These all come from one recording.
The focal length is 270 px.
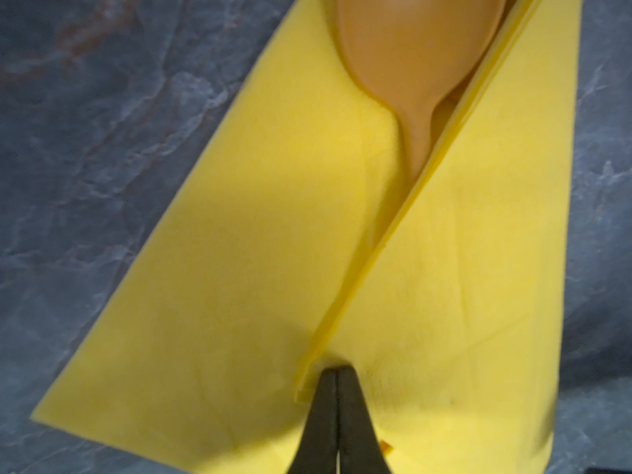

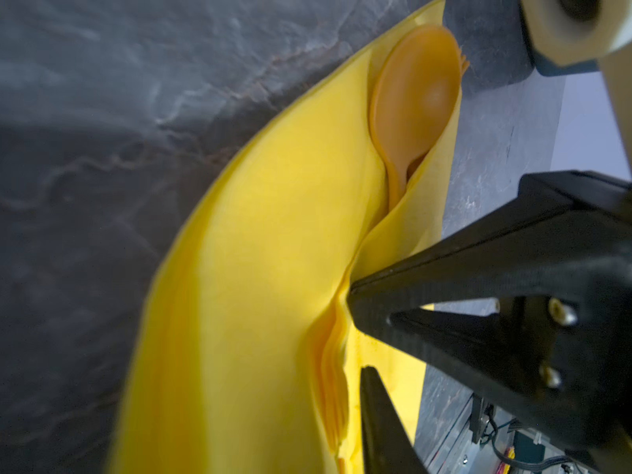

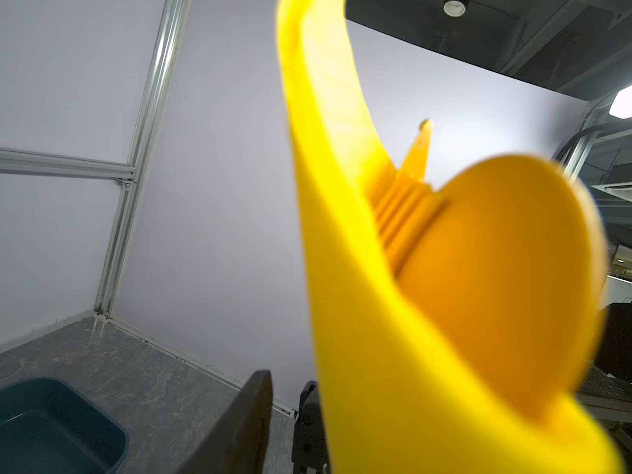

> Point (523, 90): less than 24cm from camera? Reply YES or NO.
NO.
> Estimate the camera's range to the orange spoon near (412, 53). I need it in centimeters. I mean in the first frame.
Roughly 7.0cm.
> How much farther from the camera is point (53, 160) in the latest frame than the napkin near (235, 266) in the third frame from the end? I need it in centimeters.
49.9cm.
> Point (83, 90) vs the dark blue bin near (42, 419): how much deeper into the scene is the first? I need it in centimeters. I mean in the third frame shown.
Roughly 8.2cm.
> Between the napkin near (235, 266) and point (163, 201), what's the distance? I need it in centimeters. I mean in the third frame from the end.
Roughly 2.6cm.
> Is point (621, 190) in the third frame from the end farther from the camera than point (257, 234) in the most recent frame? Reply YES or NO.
NO.
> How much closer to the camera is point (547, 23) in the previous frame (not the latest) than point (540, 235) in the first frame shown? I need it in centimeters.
2.8cm.
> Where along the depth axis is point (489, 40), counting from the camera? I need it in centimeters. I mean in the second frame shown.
Roughly 16.9cm.
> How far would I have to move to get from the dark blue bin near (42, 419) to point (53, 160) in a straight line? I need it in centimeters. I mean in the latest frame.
Roughly 46.2cm.
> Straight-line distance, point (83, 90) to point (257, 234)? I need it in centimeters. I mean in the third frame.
Roughly 46.6cm.
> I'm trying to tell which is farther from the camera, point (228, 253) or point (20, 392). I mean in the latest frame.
Point (228, 253).
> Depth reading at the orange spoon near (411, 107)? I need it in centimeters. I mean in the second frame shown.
Roughly 10.2cm.
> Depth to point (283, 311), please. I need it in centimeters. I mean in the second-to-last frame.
Roughly 8.2cm.
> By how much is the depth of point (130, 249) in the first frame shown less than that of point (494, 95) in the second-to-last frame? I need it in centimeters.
11.3cm.
